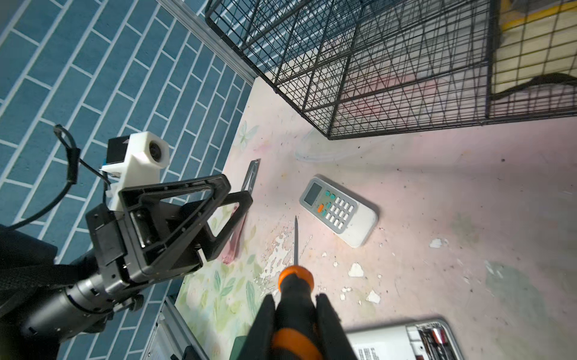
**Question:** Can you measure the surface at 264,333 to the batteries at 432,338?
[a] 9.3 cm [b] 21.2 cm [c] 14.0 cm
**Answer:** [b]

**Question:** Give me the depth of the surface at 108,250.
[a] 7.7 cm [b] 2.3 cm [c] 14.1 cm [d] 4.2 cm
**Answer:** [c]

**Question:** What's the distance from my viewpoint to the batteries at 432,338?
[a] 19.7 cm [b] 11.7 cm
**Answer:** [a]

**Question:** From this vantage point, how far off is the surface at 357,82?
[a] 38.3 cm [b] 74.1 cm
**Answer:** [a]

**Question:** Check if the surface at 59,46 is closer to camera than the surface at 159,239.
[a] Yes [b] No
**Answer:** [b]

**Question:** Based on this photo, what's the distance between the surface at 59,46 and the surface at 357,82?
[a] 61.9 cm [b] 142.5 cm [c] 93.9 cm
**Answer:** [a]

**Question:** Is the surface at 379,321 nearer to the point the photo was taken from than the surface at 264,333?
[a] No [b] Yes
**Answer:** [a]

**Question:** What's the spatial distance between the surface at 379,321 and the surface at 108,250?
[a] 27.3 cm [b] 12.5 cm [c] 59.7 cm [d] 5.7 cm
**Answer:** [a]

